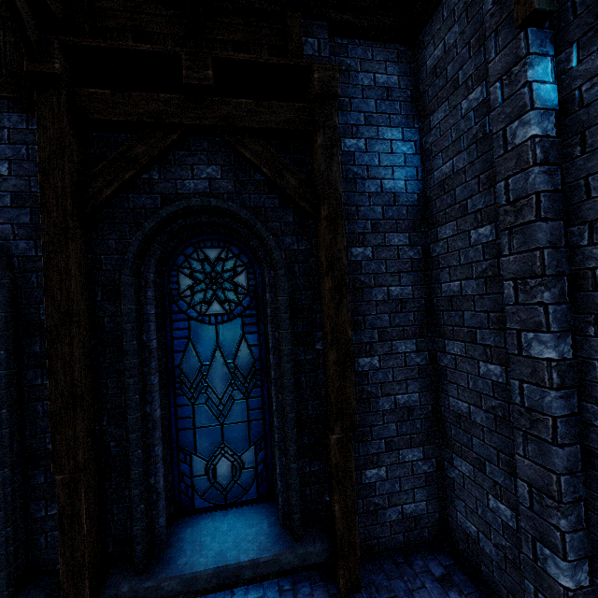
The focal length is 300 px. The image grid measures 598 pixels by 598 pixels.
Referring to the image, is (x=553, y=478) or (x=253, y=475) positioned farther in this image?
(x=253, y=475)

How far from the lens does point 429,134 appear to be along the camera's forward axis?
13.4 feet

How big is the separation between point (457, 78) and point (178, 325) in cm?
459

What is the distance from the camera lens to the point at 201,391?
403 cm

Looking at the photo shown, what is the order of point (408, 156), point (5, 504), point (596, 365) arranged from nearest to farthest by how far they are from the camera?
1. point (596, 365)
2. point (5, 504)
3. point (408, 156)

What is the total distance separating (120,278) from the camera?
3520 millimetres

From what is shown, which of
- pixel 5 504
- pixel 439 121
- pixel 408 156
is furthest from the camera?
pixel 408 156

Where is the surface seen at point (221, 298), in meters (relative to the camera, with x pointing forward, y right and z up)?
(4.12, -1.06, 0.01)

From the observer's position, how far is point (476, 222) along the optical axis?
337 centimetres

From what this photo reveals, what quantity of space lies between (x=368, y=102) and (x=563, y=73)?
2.21 metres

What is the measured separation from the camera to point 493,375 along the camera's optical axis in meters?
3.24

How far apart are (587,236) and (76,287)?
4752 millimetres

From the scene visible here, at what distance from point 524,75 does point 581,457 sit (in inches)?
133

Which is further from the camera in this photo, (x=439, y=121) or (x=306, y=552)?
(x=439, y=121)

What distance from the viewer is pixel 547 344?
258 centimetres

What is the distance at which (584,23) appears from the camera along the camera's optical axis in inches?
95.1

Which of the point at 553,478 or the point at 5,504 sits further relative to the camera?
the point at 5,504

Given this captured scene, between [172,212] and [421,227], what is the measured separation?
130 inches

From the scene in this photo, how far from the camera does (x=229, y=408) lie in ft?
13.4

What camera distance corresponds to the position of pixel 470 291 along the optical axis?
3.50 metres

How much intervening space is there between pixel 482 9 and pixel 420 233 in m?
2.38

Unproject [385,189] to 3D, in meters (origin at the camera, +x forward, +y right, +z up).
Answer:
(4.18, 1.21, 1.54)

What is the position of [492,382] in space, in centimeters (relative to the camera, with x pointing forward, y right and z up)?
(326, 211, -91)
